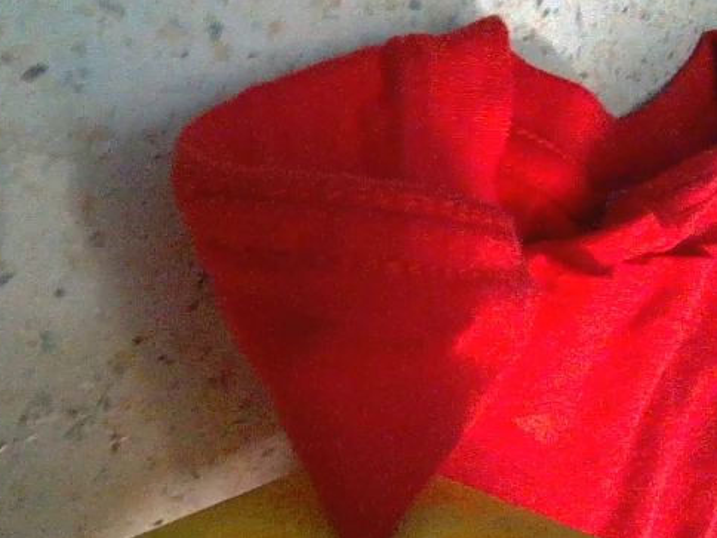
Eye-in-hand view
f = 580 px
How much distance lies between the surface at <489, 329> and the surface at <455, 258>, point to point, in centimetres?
Approximately 1.2 centimeters
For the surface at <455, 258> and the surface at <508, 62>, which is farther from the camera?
The surface at <508, 62>
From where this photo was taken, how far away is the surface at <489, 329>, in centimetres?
Approximately 9.0 centimeters
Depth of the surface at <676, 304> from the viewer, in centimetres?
Approximately 16.2 centimeters
